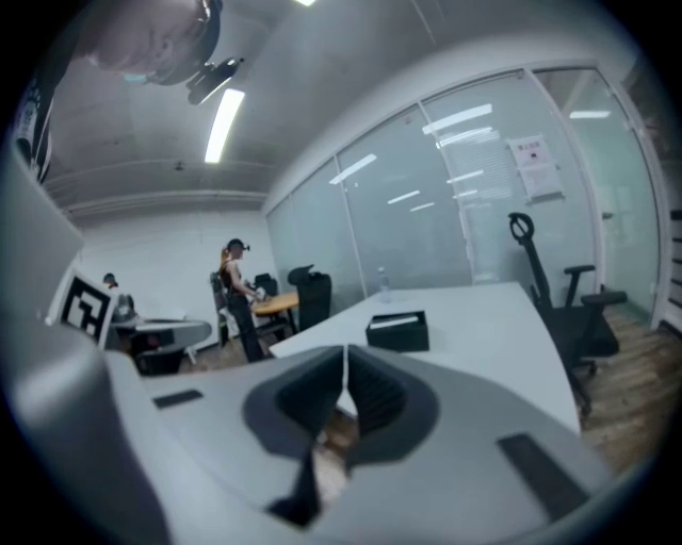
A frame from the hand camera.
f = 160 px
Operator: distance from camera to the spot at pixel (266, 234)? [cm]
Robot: I'd estimate 339 centimetres.
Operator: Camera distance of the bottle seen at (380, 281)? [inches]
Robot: About 40 inches.
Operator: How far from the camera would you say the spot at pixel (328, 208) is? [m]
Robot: Somewhere near 1.97 metres.
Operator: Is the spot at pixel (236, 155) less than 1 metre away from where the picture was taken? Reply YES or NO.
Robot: NO.
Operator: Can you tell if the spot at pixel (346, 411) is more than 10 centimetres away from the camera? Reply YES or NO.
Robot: YES.
